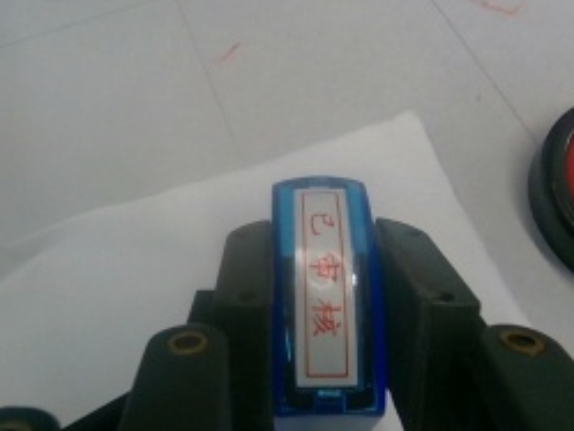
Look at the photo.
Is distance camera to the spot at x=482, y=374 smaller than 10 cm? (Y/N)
Y
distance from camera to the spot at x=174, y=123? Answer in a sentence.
Measured from the camera, the spot at x=174, y=123 is 17.6 cm away.
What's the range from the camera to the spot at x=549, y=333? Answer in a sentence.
The camera sees the spot at x=549, y=333 at a depth of 13.7 cm.
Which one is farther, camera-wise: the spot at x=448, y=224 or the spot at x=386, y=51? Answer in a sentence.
From the camera's viewpoint, the farther of the spot at x=448, y=224 and the spot at x=386, y=51 is the spot at x=386, y=51.
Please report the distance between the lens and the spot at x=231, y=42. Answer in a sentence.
The camera sees the spot at x=231, y=42 at a depth of 19.2 cm.
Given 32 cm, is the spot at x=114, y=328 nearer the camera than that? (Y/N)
Y
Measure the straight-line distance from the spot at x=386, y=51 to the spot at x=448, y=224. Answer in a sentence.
The spot at x=386, y=51 and the spot at x=448, y=224 sit about 7.3 cm from each other.
